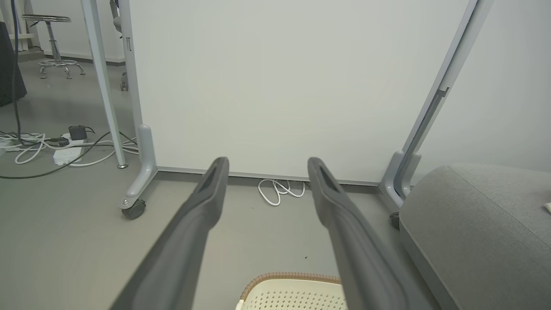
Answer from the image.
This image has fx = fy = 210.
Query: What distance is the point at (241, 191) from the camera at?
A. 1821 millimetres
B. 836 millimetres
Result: B
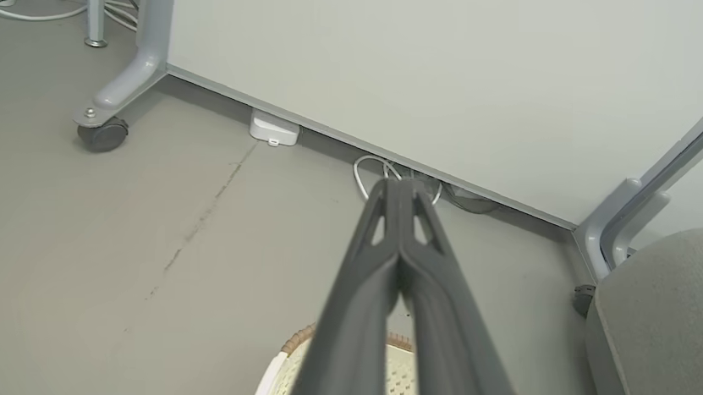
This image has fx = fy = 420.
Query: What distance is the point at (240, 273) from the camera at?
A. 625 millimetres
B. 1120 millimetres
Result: A
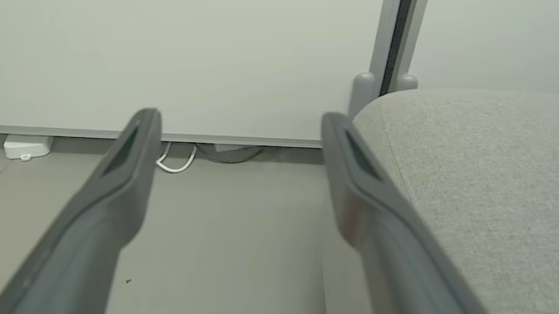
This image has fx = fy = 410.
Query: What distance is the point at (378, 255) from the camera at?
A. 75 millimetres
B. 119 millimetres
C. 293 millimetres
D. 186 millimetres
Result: A
